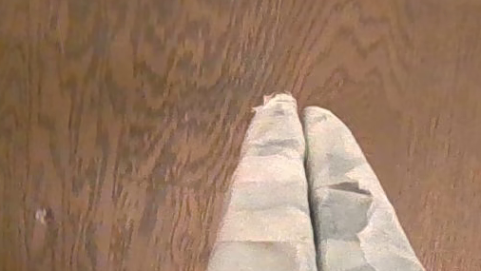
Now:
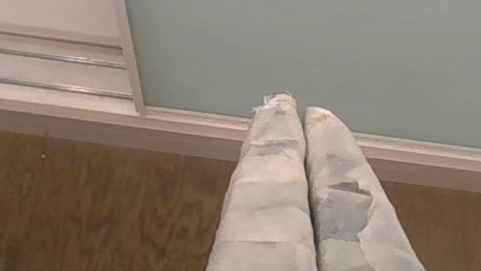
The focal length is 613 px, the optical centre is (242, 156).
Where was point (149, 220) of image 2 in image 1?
[144, 43]
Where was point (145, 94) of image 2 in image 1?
out of view
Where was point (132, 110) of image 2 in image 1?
out of view
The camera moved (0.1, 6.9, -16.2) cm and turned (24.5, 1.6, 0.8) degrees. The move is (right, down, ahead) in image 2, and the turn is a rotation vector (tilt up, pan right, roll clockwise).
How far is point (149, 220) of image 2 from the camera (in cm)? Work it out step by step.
In image 1: (144, 43)
Lens distortion: small
Corrected for the turn = (144, 43) rotated by (-24.5, -1.6, -0.8) degrees = (125, 311)
Shift in y = 311 - 220 = 91 px
Pixels from centre = 311 - 156 = 155 px
Depth = (focal length · move down - pixels from centre · move ahead) / shift = (613 · 6.9 - 155 · (-16.2)) / 91 = (4229.7 - (-2511)) / 91 = 6740.7 / 91 = 74.1 cm
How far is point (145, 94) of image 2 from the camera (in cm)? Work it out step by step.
In image 1: out of view, so can't triangulate
Estimated depth ≈ 68.0 cm
